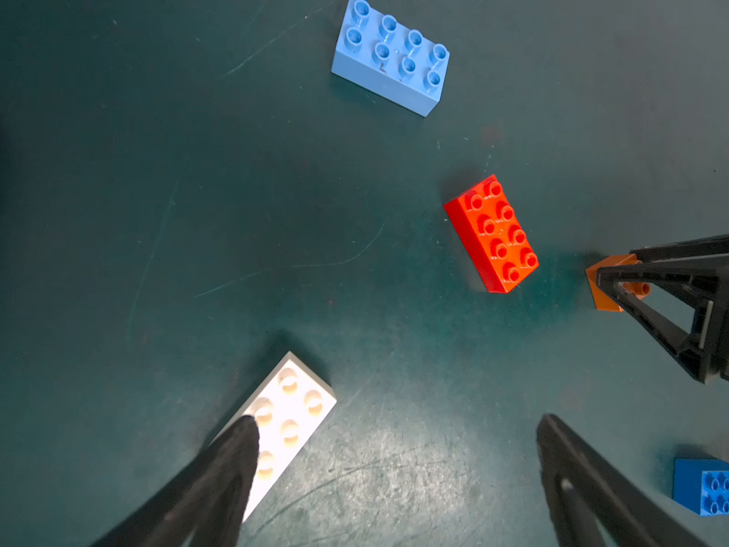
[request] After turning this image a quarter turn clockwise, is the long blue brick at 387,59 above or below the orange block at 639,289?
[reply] above
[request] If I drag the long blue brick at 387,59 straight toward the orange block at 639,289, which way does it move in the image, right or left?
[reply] right
